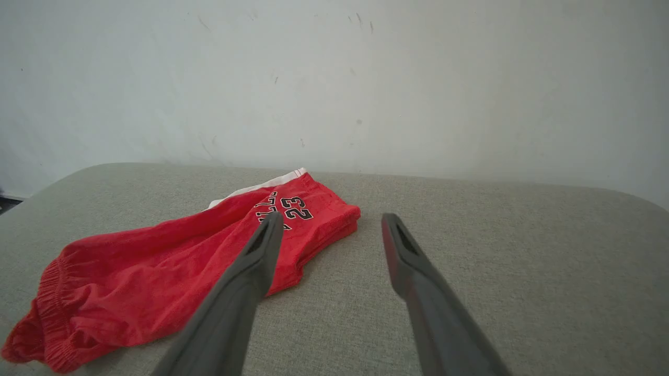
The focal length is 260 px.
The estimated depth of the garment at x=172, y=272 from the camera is 23.5 cm.
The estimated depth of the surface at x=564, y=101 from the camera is 37.3 cm.
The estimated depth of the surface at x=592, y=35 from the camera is 31.9 cm.
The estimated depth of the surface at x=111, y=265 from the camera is 24.5 cm.
